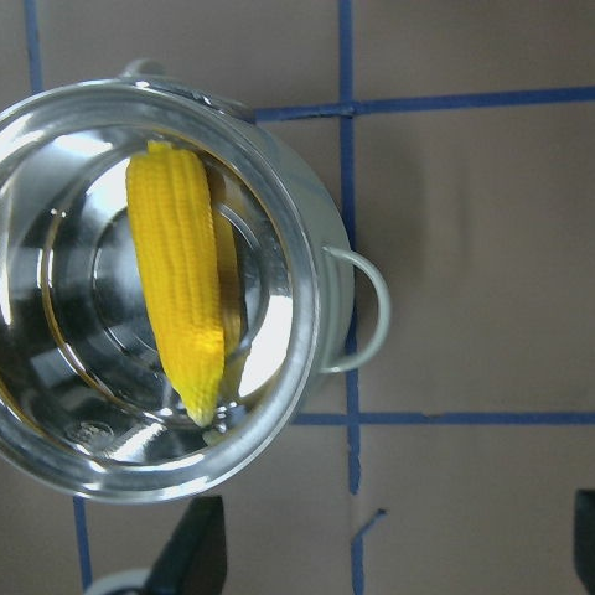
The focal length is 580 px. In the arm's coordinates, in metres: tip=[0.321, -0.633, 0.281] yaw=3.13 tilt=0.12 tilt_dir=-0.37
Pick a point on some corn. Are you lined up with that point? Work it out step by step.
Corn: at (170, 211)
Going straight down, the gripper lands at: (415, 351)
Gap right in the picture ~ -0.145 m
Gap up in the picture ~ 0.103 m
Picture right, in the arm's axes = (cos(yaw), sin(yaw)) = (cos(3.13), sin(3.13)) = (-1.000, 0.012)
Picture up, in the arm's axes = (-sin(yaw), cos(yaw)) = (-0.012, -1.000)
Move = gap right * picture right + gap up * picture up = -0.145 * (-1.000, 0.012) + 0.103 * (-0.012, -1.000) = (0.144, -0.105) m
Target = tip + move = (0.321, -0.633) + (0.144, -0.105) = (0.465, -0.738) m
Distance to move = sqrt(0.144**2 + (-0.105)**2) = 0.178 m
Lined up (within 0.02 m)? 0.178 >= 0.02, so no
